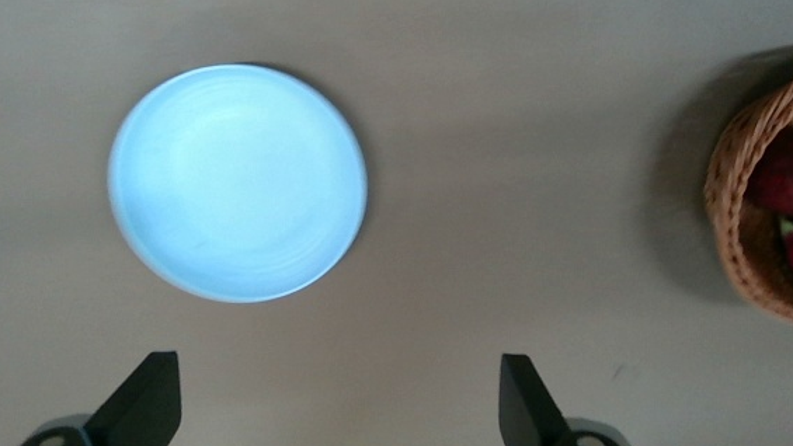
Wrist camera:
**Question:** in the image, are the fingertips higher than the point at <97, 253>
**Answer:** no

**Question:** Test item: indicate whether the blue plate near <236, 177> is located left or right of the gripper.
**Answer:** left

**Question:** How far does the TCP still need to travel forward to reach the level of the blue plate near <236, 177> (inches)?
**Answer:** 11.6

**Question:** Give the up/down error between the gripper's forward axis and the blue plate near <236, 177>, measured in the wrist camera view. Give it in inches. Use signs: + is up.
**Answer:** 1.5

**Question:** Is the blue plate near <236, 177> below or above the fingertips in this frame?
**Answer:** above

